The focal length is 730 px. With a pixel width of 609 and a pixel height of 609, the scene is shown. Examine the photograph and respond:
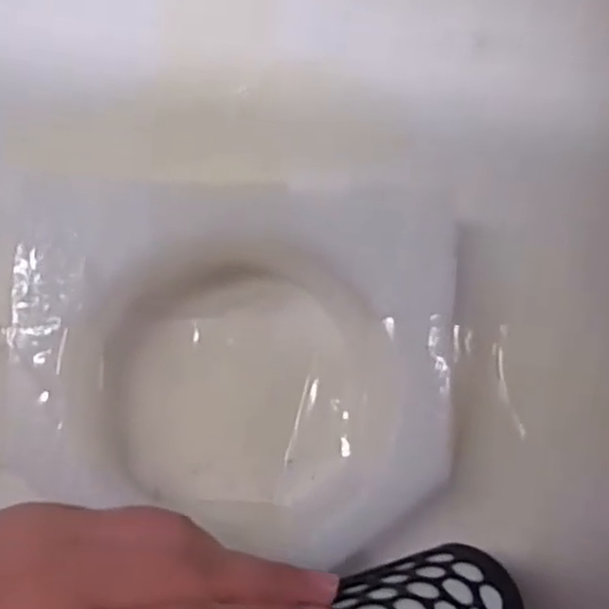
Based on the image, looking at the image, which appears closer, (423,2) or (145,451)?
(145,451)

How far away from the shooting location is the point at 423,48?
1.016 ft

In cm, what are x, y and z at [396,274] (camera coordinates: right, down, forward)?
(3.1, -1.0, 25.7)

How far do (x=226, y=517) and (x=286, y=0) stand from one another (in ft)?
0.670

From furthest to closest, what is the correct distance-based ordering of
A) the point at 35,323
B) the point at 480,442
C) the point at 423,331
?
1. the point at 480,442
2. the point at 423,331
3. the point at 35,323

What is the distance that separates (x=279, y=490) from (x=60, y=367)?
0.095 metres

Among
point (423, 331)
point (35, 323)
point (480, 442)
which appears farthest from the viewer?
point (480, 442)

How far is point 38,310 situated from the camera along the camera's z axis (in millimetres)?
229

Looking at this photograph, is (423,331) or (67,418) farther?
(423,331)

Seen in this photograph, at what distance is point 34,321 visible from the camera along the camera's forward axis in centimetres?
22.8

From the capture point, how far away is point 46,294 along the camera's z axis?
0.757 feet

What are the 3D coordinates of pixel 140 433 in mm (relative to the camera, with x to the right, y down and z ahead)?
(-60, 48, 263)

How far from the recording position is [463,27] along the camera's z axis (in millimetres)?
316

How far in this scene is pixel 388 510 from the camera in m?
0.242

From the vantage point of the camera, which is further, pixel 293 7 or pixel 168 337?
pixel 293 7

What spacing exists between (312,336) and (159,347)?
0.189 feet

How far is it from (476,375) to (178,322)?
0.119m

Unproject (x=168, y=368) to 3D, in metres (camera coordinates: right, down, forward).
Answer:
(-0.051, 0.024, 0.269)

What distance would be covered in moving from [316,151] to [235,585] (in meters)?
0.166

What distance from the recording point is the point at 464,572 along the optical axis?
23.1 cm

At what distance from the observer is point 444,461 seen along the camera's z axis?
0.248 meters

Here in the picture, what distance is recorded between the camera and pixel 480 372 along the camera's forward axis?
0.963 ft

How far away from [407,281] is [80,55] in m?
0.165
